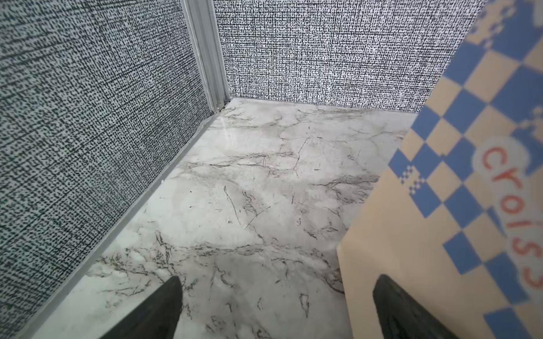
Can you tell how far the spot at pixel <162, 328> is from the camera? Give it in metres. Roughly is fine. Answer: Its depth is about 0.08 m.
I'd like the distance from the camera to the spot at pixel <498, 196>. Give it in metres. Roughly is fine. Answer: It's 0.05 m away.
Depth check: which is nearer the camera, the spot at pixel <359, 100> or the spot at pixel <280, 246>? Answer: It looks like the spot at pixel <280, 246> is nearer.
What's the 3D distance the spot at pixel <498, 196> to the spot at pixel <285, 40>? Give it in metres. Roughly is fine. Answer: 0.42 m or so.
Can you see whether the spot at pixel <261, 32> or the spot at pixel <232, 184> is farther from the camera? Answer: Farther: the spot at pixel <261, 32>
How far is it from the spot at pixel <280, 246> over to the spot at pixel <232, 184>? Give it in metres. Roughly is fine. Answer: 0.10 m or so.
